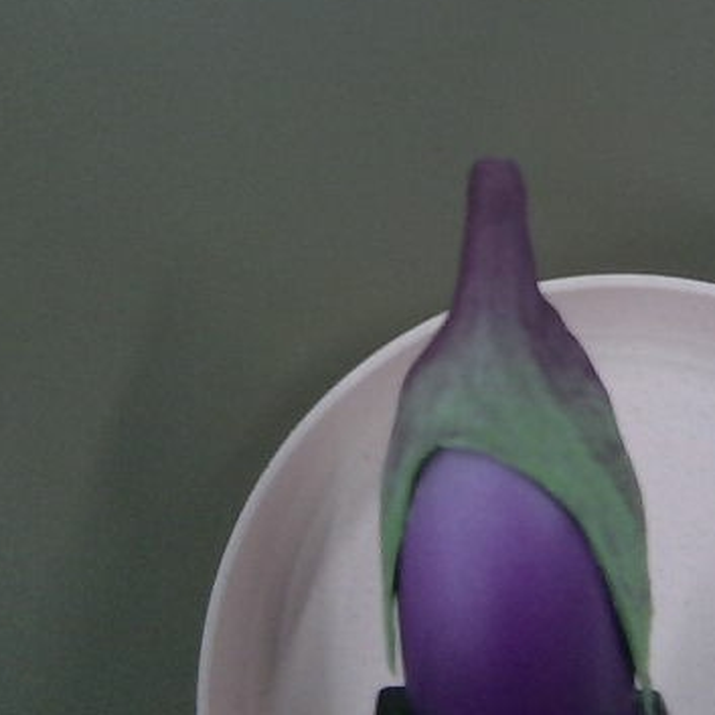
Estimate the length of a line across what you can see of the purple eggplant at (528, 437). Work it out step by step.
Real size ≈ 3.6 cm
Opposite edges: (391, 437), (618, 437)
Size in the image = 618 - 391 = 227 px
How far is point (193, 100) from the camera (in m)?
0.263
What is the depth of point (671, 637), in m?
0.235
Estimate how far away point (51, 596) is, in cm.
25.6
